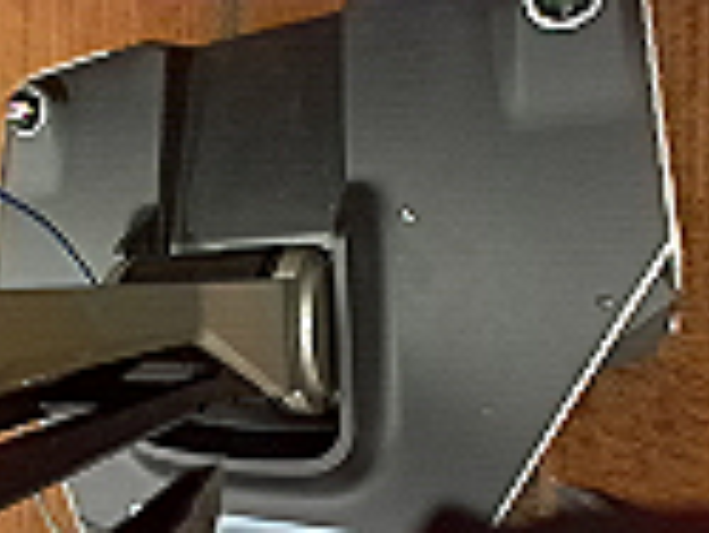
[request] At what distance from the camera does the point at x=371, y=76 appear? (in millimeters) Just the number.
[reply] 434
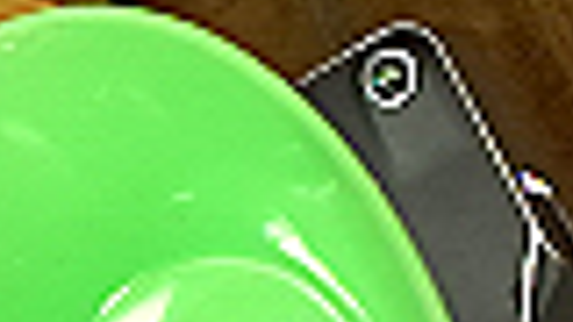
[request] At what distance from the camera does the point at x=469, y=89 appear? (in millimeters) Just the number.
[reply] 596
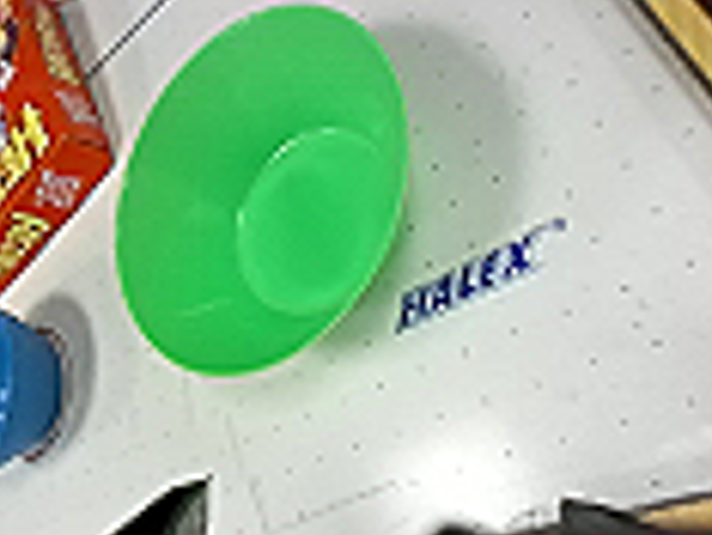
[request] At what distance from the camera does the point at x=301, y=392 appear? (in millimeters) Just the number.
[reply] 320
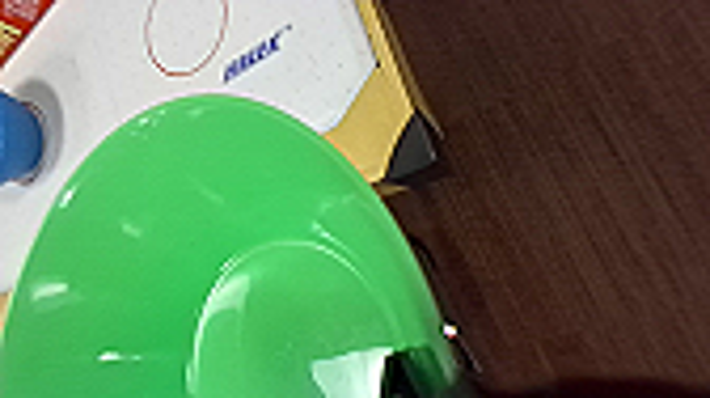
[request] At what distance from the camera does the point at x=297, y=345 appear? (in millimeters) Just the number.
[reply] 161
